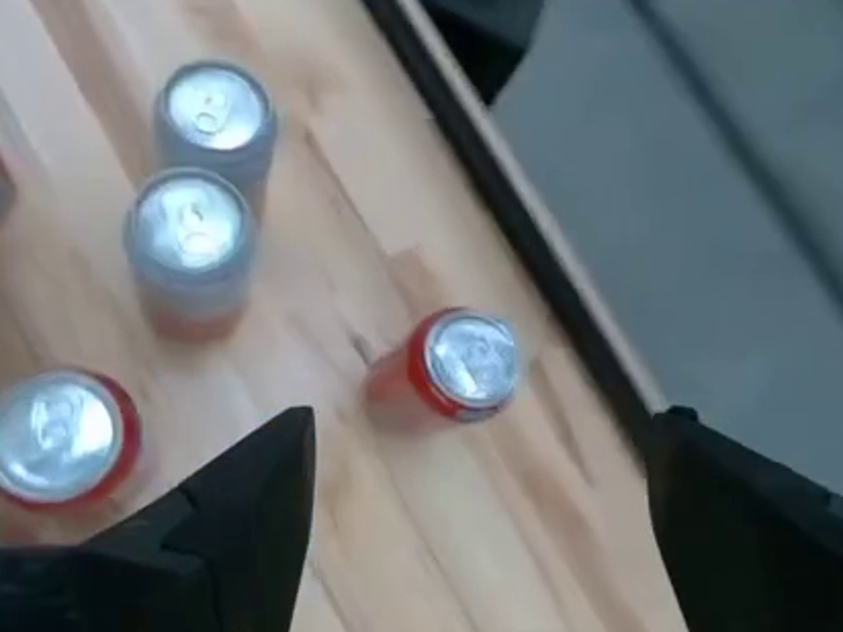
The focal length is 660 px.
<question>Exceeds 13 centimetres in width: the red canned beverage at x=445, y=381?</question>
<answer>No</answer>
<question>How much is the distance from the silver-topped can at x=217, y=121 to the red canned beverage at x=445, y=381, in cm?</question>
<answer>17.9 centimetres</answer>
